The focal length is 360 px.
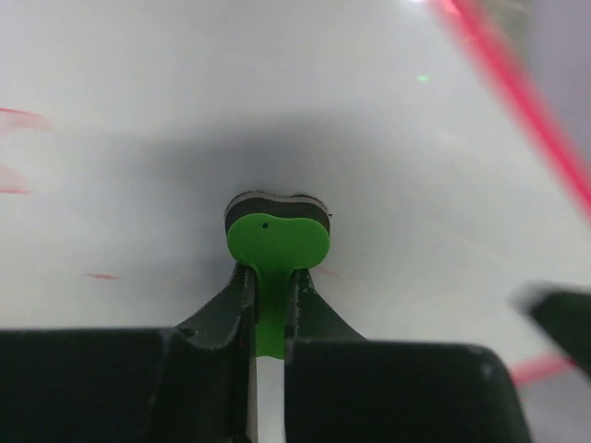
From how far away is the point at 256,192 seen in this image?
13.6cm

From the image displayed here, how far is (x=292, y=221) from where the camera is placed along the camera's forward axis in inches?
4.70

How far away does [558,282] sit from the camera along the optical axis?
155 millimetres

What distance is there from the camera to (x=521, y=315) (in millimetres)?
157

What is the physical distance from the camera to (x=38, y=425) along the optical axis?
1.28 inches

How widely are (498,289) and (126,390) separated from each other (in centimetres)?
16.4

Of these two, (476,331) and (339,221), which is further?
(476,331)

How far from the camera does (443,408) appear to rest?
3.3cm

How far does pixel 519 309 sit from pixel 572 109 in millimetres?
508

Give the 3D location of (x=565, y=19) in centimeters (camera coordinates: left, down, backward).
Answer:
(-38.1, -28.6, -50.2)

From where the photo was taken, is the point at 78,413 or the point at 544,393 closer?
the point at 78,413

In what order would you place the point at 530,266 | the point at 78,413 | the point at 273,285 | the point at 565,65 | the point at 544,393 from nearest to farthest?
the point at 78,413
the point at 273,285
the point at 530,266
the point at 565,65
the point at 544,393

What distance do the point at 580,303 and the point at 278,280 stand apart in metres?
0.120

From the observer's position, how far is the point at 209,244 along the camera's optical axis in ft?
0.471

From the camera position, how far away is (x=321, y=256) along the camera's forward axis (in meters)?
0.125

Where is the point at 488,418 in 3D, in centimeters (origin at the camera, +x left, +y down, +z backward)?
(-1.8, 1.8, -3.3)

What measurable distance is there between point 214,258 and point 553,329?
0.142 m

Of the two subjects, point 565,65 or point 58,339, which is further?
point 565,65

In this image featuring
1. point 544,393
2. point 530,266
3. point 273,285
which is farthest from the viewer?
point 544,393

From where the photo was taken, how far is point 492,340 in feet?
0.542

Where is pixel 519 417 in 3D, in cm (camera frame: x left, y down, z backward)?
(-2.1, 1.8, -3.3)

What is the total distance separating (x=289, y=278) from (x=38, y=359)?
9.5 cm
